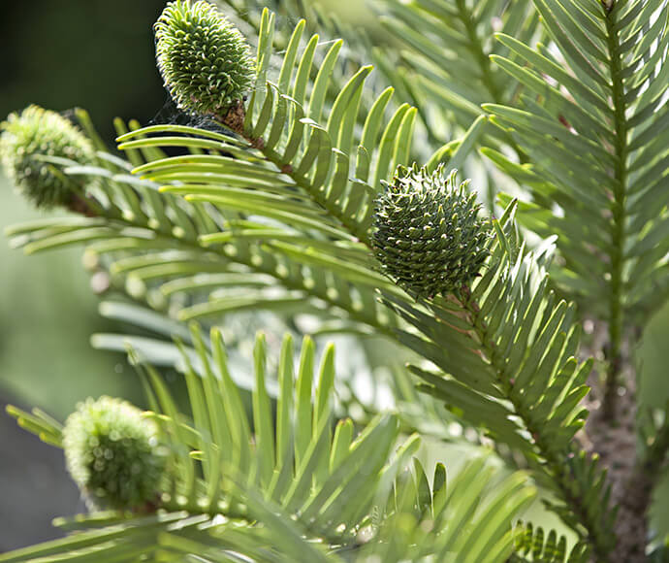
(1) Depth order question: does point x=82, y=199 come after point x=348, y=483 going away from the camera?
Solution: Yep.
(2) Estimate how far point x=348, y=483 lies from the fern-like frond at x=517, y=374 in the physical scene.
Solution: It's about 101 mm.
(3) What depth would a depth sensor at the camera report for the fern-like frond at x=517, y=374?
Solution: It's 488 mm away.
(4) Range to point x=531, y=142?
Solution: Point x=531, y=142 sits about 506 mm away.
(5) What's the distance from my viewpoint to point x=234, y=68?
Solution: That's 456 mm.
